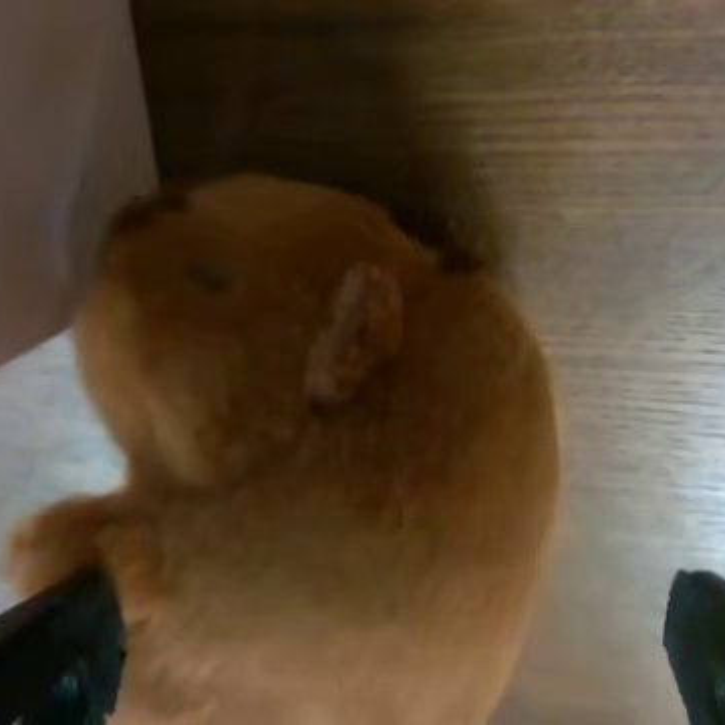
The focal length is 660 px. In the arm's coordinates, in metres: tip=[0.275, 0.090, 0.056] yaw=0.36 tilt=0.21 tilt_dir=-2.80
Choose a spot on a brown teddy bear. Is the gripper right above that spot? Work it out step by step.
Brown teddy bear: at (317, 373)
Spot straight below the gripper: (401, 599)
Gap right in the image ~ -0.014 m
Gap up in the image ~ 0.030 m
Image right, in the arm's axes = (cos(yaw), sin(yaw)) = (cos(0.36), sin(0.36)) = (0.936, 0.352)
Image up, in the arm's axes = (-sin(yaw), cos(yaw)) = (-0.352, 0.936)
Move = gap right * image right + gap up * image up = -0.014 * (0.936, 0.352) + 0.030 * (-0.352, 0.936) = (-0.024, 0.023) m
Goal = tip + move = (0.275, 0.090) + (-0.024, 0.023) = (0.251, 0.113) m
Distance to move = sqrt((-0.024)**2 + 0.023**2) = 0.033 m
Lined up (within 0.02 m)? 0.033 >= 0.02, so no
